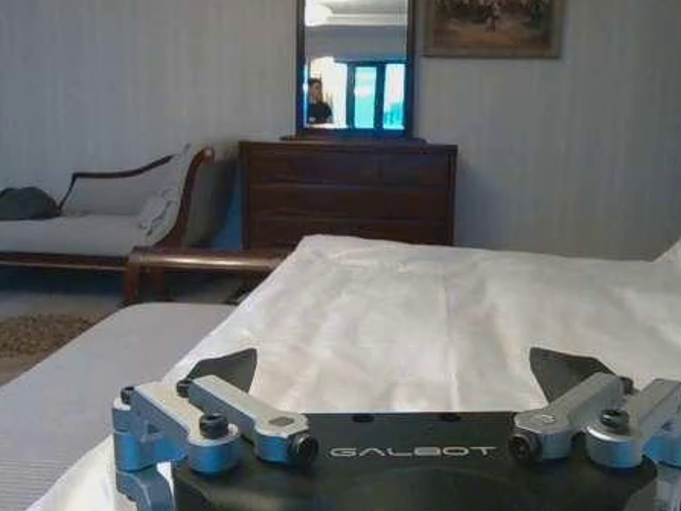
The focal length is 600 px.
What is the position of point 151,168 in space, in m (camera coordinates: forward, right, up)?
(3.692, -1.155, 0.535)

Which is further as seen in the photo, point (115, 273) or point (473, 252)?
point (115, 273)

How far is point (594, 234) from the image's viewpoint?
356.6cm

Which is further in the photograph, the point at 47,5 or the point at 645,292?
the point at 47,5

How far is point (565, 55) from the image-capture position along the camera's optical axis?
3375 millimetres

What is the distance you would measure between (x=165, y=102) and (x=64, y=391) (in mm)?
2781

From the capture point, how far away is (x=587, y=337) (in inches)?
38.71

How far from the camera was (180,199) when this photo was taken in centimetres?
304.0

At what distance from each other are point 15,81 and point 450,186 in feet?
9.07

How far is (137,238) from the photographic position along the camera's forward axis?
314.8 centimetres

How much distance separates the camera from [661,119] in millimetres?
3390

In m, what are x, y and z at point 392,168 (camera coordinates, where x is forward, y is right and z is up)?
(3.125, 0.272, 0.457)

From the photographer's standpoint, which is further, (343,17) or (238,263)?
(343,17)

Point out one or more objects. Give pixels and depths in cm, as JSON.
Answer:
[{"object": "white duvet", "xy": [480, 324], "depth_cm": 104.1}]

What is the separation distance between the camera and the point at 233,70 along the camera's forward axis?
3583 millimetres

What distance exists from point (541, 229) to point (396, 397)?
306.7 centimetres

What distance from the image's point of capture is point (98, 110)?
3.72m

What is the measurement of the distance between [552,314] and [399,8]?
108.63 inches
